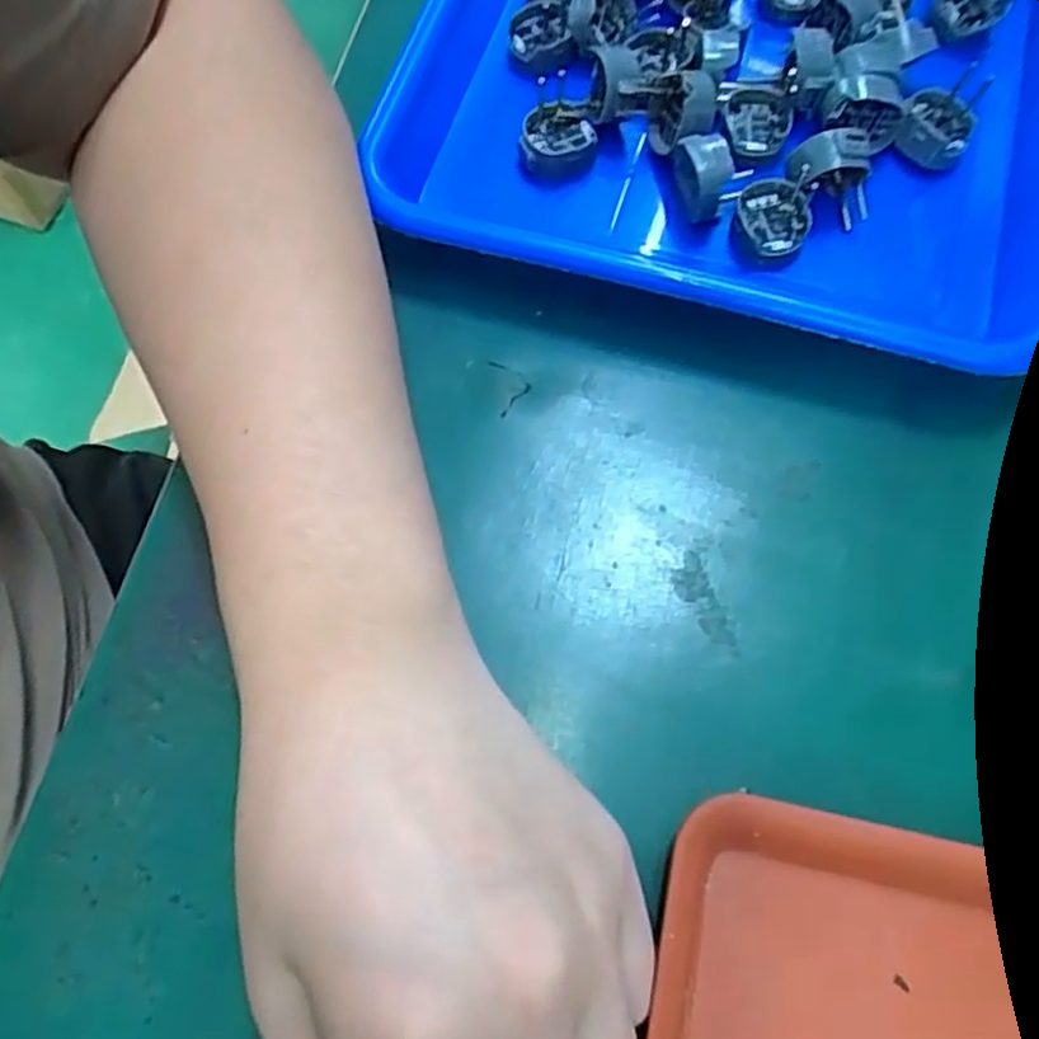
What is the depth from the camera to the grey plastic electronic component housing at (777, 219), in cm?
30.7
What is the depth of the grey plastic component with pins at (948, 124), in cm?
32.4
